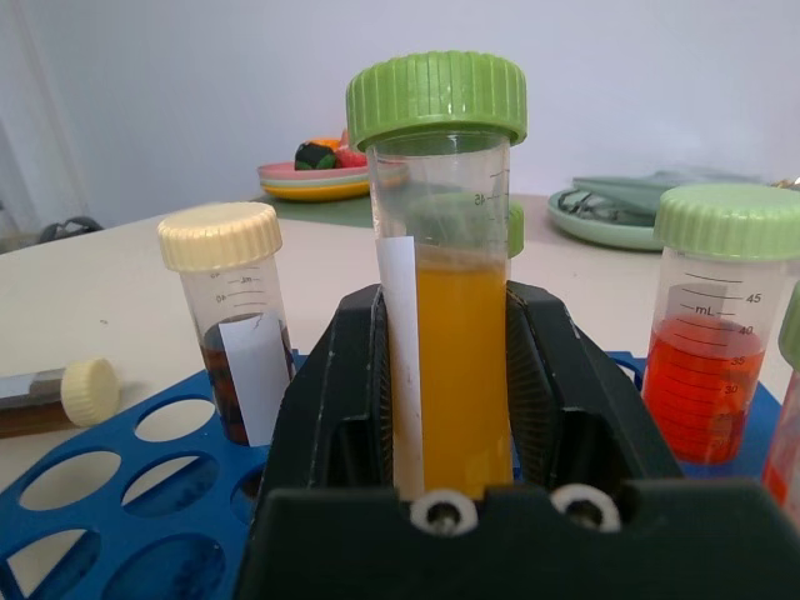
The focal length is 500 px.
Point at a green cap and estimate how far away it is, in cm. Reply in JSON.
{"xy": [431, 90], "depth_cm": 7.8}
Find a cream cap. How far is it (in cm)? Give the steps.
Location: (215, 236)
Opposite edges: (162, 248), (277, 225)
Size in pixels = √((277 − 162)² + (248 − 225)²) = 117 px
True size ≈ 3.2 cm
Distance = focal length × true size / size in pixels = 500 × 3.2 / 117 = 13.7 cm
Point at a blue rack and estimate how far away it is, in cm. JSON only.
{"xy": [163, 530], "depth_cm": 11.8}
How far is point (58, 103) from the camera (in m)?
1.131
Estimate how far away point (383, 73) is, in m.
0.080
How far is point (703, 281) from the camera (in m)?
0.128
